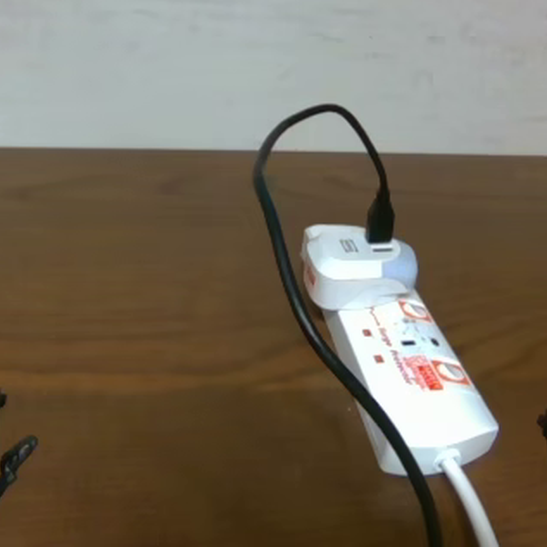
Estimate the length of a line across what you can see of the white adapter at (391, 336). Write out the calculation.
Real size ≈ 15.6 cm
Edge pixels: (338, 227), (452, 461)
Apparent size = √((452 - 338)² + (461 - 227)²) = 260 px
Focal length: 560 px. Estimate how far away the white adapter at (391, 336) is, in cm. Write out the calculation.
Distance = focal length × real size / apparent size = 560 × 15.6 / 260 = 33.6 cm
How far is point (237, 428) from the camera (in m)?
0.303
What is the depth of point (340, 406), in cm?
32.1
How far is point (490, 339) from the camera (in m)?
0.385
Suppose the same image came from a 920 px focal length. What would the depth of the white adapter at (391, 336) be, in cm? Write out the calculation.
Distance = focal length × real size / apparent size = 920 × 15.6 / 260 = 55.2 cm
